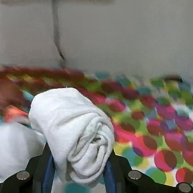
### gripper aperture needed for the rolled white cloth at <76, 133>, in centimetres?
3.9 cm

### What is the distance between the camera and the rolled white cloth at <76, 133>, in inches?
3.6 in

